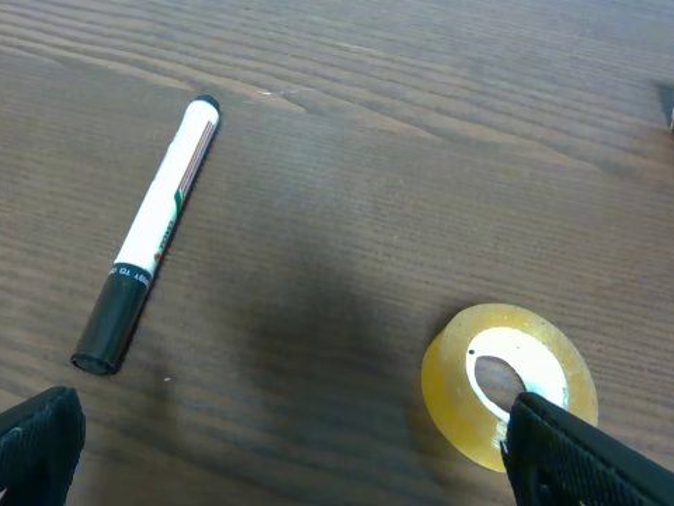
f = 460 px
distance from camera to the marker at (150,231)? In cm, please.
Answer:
About 18.3 cm.
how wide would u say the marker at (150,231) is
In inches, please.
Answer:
I'd put it at 0.6 in.
